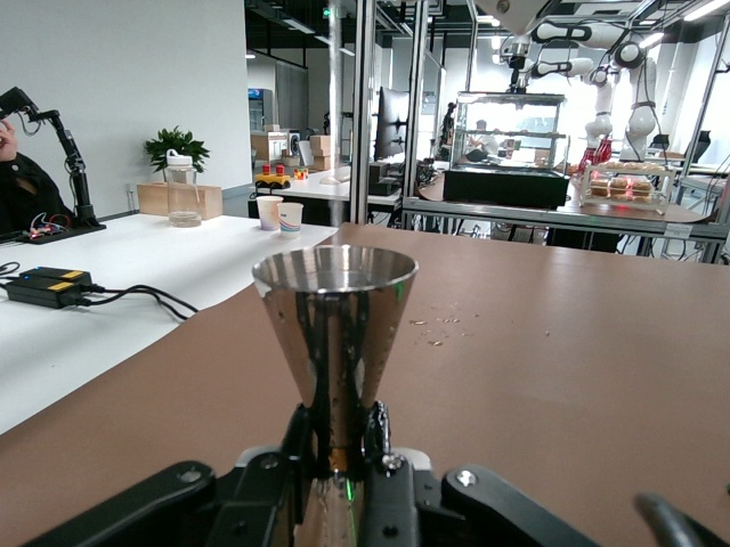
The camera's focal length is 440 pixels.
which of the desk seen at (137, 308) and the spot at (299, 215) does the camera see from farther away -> spot at (299, 215)
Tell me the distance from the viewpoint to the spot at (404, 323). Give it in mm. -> 684
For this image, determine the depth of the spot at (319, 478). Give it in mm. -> 148
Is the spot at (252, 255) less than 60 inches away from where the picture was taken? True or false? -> True
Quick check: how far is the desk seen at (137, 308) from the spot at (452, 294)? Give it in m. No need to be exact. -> 0.54
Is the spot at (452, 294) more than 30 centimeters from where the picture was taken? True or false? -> True
